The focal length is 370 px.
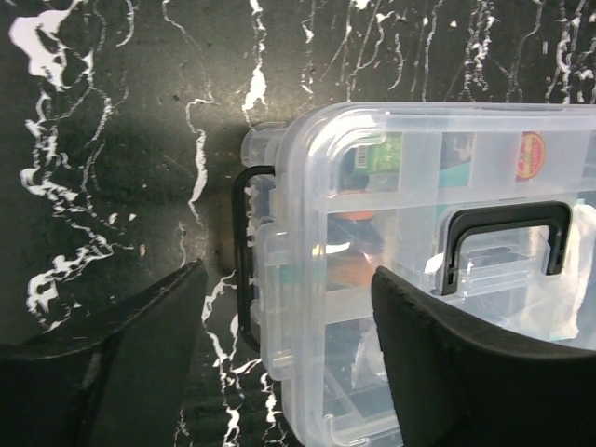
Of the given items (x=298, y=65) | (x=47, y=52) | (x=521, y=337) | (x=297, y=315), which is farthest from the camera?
(x=298, y=65)

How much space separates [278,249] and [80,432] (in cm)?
8.9

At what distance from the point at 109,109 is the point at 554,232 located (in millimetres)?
259

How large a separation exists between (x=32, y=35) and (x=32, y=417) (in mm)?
223

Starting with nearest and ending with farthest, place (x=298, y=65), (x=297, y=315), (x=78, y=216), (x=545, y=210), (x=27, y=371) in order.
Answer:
(x=27, y=371), (x=297, y=315), (x=545, y=210), (x=78, y=216), (x=298, y=65)

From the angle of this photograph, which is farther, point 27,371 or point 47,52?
point 47,52

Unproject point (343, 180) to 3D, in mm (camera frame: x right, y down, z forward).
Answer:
(20, -18, 141)

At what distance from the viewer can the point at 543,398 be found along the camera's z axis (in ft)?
0.170

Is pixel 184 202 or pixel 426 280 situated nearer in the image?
pixel 426 280

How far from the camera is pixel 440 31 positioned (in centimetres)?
28.1

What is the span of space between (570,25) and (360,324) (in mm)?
348

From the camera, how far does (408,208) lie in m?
0.154

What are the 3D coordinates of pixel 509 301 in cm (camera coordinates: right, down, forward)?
(11.4, 3.9, 18.8)

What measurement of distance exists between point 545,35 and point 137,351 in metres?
0.396

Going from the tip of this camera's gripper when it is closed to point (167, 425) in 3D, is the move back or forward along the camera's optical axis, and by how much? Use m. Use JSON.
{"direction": "back", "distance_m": 0.042}

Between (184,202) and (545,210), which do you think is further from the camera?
(184,202)

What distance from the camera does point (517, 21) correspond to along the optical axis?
0.301 metres

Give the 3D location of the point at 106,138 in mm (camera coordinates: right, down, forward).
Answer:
(-115, -54, 225)

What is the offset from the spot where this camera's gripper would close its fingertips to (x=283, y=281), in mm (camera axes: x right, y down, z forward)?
(-1, 4, 0)

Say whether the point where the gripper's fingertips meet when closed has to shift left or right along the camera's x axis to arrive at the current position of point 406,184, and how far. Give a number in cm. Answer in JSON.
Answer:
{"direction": "right", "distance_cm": 4.9}

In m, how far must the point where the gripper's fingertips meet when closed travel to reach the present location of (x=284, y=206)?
0.028

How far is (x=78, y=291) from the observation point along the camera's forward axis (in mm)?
242

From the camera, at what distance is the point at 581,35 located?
32.7cm

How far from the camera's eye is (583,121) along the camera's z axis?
0.592 feet

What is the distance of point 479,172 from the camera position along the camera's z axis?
0.533 ft

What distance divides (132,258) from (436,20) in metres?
0.286

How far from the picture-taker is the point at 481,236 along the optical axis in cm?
16.9
